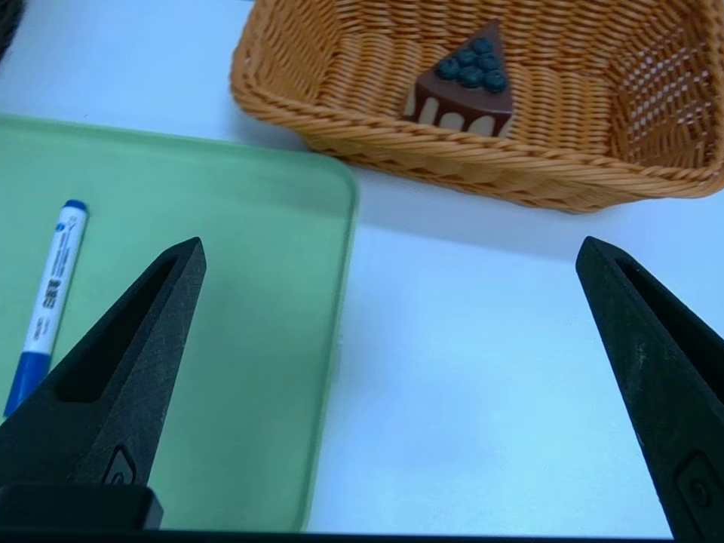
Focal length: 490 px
<question>What is the depth value of the blue-capped marker seen at <50, 302> in metres?</question>
<answer>approx. 0.302 metres</answer>
<question>From the camera, how far is the cake slice seen at <464, 86> in metres?</question>
<answer>approx. 0.325 metres</answer>
<question>What's the depth to the spot at <213, 191> in metres?</question>
<answer>approx. 0.356 metres</answer>
<question>Range to the spot at <302, 404> in metres?</question>
<answer>approx. 0.298 metres</answer>
<question>Please report the distance between the lens and the spot at <567, 25>. I need it in metres.</question>
<answer>approx. 0.376 metres</answer>
<question>Which object, the spot at <349, 136> or the spot at <704, 465>, has more distance to the camera?</question>
<answer>the spot at <349, 136></answer>
<question>What is the direct line distance between the blue-capped marker seen at <50, 302> and the spot at <704, 465> in metres?</question>
<answer>approx. 0.337 metres</answer>
<question>Please tell me the depth of the spot at <69, 369> as seen from the camera. I need it in metres.</question>
<answer>approx. 0.076 metres</answer>
